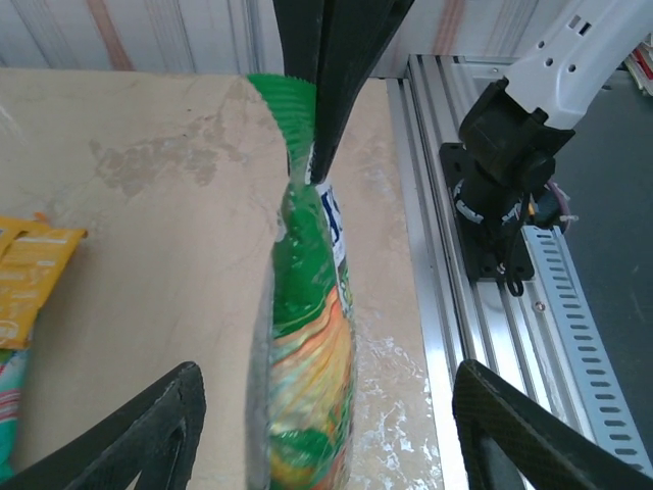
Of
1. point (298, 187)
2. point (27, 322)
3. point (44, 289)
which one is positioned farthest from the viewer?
point (44, 289)

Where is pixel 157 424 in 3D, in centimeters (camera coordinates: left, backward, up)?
(3.1, -7.3, -3.4)

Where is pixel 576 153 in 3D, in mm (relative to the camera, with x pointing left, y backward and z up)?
(-345, -534, 120)

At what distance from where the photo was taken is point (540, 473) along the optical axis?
6.1cm

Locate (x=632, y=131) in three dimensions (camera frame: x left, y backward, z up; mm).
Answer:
(-445, -565, 160)

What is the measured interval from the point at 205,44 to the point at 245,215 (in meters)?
0.347

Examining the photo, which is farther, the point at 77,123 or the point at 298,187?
the point at 77,123

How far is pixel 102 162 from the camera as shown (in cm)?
48.7

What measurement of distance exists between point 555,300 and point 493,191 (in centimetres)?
12.9

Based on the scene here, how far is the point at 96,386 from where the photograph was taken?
343 millimetres

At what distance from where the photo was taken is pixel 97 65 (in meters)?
0.652

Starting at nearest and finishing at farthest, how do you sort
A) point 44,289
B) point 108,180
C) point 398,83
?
point 44,289 → point 108,180 → point 398,83

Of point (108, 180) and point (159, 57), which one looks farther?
point (159, 57)

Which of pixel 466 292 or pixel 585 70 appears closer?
pixel 585 70

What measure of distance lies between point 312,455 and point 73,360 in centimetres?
34.1

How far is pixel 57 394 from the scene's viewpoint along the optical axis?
33.9cm

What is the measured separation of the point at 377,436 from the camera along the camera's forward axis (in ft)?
1.087

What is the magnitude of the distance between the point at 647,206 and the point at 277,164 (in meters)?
0.462

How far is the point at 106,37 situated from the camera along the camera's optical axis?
0.615 metres

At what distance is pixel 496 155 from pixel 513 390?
32.3 centimetres

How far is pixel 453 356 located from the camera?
1.226ft

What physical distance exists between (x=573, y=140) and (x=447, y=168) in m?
0.208

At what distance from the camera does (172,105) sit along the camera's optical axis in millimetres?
551
